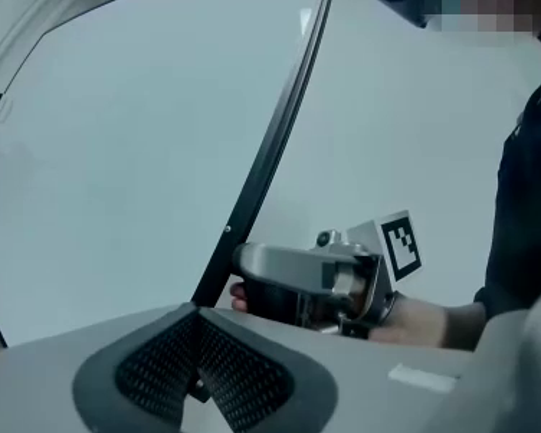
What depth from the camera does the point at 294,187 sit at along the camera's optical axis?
691 millimetres

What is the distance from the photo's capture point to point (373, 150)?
0.703 m

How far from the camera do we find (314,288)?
19.2 cm

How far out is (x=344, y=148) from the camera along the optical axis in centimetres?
70.6

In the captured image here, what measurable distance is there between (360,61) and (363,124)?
300 millimetres

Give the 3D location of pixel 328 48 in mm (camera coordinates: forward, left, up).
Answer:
(776, -279, 668)

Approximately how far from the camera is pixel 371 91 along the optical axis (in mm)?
738

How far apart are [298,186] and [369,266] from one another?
0.499 meters

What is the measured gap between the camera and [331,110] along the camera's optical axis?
72.9cm

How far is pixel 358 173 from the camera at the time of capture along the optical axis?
0.693 meters

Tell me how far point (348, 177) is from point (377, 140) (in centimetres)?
17.2

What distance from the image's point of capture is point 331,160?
701mm

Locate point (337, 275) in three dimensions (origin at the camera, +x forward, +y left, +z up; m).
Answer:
(0.199, -0.061, -0.052)

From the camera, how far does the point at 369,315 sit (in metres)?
0.205

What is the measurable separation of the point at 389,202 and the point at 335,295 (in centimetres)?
58.1

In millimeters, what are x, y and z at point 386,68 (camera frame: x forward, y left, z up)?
(753, -488, 553)
